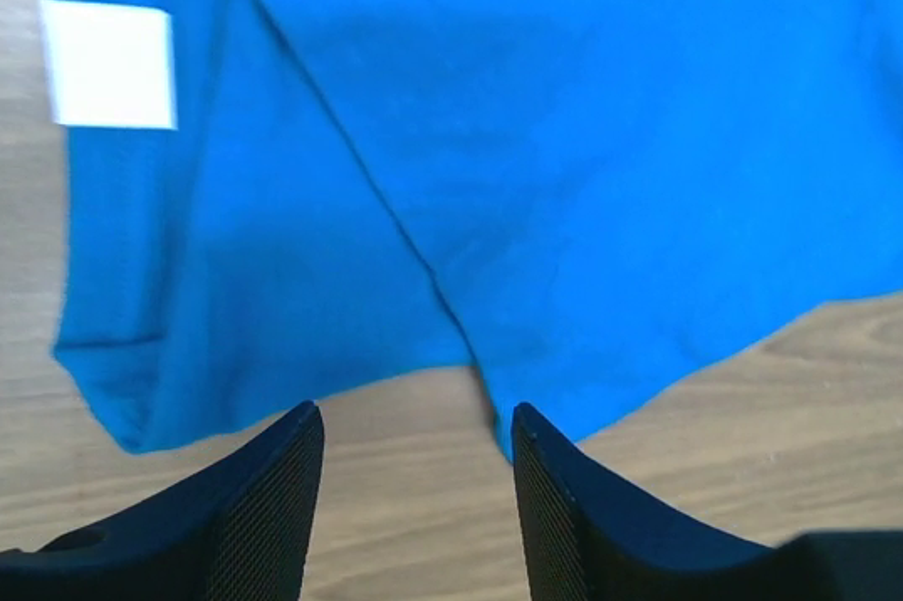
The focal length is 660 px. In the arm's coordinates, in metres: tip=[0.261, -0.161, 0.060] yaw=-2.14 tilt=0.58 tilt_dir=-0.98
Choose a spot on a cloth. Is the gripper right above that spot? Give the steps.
Cloth: at (568, 158)
Spot straight below the gripper: (384, 356)
Gap right in the image ≈ 0.053 m
Gap up in the image ≈ 0.053 m
Image right, in the arm's axes = (cos(yaw), sin(yaw)) = (cos(-2.14), sin(-2.14)) = (-0.539, -0.842)
Image up, in the arm's axes = (-sin(yaw), cos(yaw)) = (0.842, -0.539)
Move = gap right × image right + gap up × image up = 0.053 × (-0.539, -0.842) + 0.053 × (0.842, -0.539) = (0.016, -0.073) m
New position = tip + move = (0.261, -0.161) + (0.016, -0.073) = (0.277, -0.234) m
Distance to move = √(0.016² + (-0.073)²) = 0.075 m
Lined up (within 0.02 m)? 0.075 ≥ 0.02, so no
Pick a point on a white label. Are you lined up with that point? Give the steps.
White label: at (109, 66)
Spot straight below the gripper: (384, 356)
Gap right in the image ≈ -0.059 m
Gap up in the image ≈ 0.075 m
Image right, in the arm's axes = (cos(yaw), sin(yaw)) = (cos(-2.14), sin(-2.14)) = (-0.539, -0.842)
Image up, in the arm's axes = (-sin(yaw), cos(yaw)) = (0.842, -0.539)
Move = gap right × image right + gap up × image up = -0.059 × (-0.539, -0.842) + 0.075 × (0.842, -0.539) = (0.095, 0.009) m
New position = tip + move = (0.261, -0.161) + (0.095, 0.009) = (0.356, -0.152) m
Distance to move = √(0.095² + 0.009²) = 0.095 m
Lined up (within 0.02 m)? 0.095 ≥ 0.02, so no
